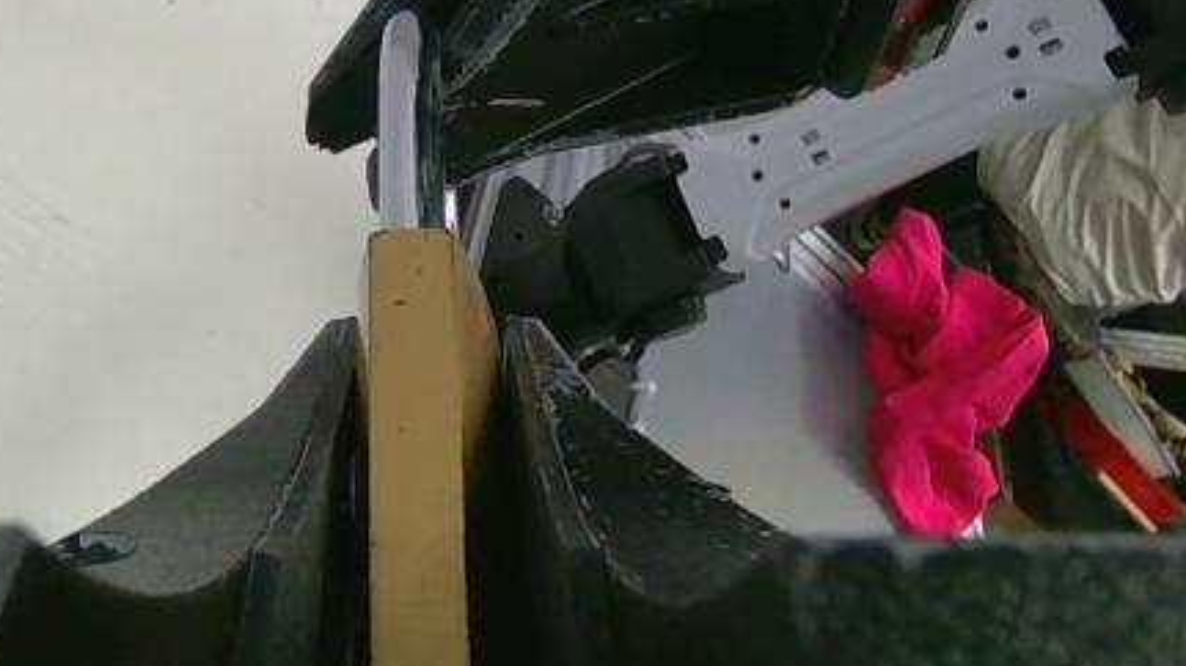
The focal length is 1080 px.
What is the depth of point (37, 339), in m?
0.43
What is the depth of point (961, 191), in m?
2.01
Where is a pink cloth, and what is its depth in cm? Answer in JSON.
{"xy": [953, 348], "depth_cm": 89.0}
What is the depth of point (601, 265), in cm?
55.1
